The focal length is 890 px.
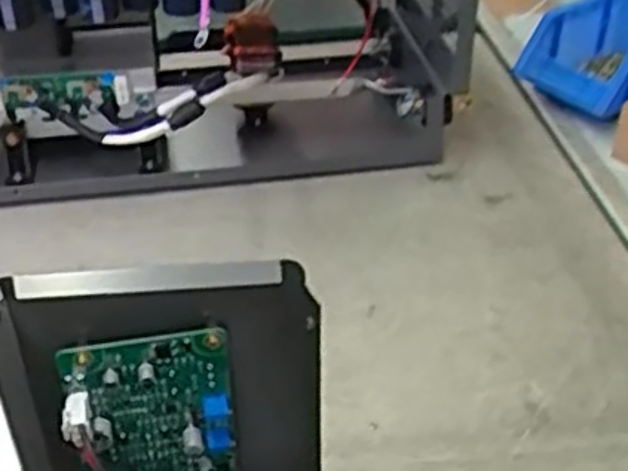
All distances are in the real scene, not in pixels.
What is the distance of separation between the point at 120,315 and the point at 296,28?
2.292ft

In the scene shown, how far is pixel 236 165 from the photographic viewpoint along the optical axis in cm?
76.1

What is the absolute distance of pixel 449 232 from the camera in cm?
70.0

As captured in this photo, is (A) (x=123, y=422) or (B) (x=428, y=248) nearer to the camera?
(A) (x=123, y=422)

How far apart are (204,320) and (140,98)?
411mm

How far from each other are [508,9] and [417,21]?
0.788ft

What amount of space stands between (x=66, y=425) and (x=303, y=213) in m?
0.401

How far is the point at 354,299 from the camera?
2.081 feet

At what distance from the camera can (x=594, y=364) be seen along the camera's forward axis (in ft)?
1.927

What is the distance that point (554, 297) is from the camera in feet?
2.080

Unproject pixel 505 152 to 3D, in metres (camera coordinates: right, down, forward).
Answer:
(0.167, -0.073, 0.778)

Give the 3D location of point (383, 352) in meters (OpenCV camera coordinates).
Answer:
(0.047, 0.079, 0.600)

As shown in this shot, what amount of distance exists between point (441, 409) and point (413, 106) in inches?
12.41

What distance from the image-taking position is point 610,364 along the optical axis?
58.6cm

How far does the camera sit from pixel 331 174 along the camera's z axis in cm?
76.4

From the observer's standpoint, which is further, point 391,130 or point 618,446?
point 391,130

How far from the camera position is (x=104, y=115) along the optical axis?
28.23 inches

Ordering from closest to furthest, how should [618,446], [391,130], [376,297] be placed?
[618,446] → [376,297] → [391,130]

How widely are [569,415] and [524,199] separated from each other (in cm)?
23.1

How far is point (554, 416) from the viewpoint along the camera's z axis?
54.7cm

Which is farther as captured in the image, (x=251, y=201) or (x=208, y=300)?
(x=251, y=201)

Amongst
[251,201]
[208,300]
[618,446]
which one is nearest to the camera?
[208,300]

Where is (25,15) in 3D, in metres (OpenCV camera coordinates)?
(-0.225, -0.172, 0.689)
